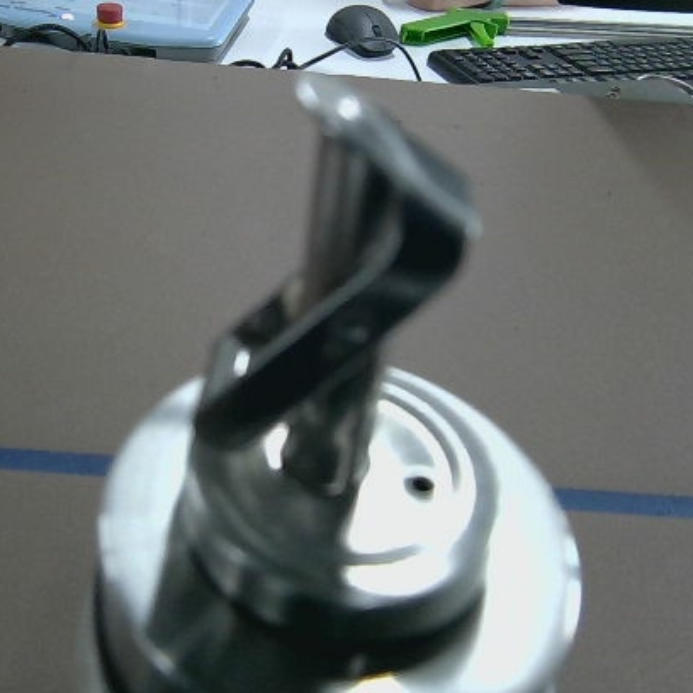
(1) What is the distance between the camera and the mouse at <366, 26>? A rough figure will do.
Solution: About 949 millimeters.
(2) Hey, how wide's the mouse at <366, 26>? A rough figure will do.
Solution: About 91 millimeters.
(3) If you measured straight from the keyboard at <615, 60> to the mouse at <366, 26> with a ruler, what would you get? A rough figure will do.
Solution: About 298 millimeters.
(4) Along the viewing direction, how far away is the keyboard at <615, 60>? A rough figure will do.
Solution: About 933 millimeters.
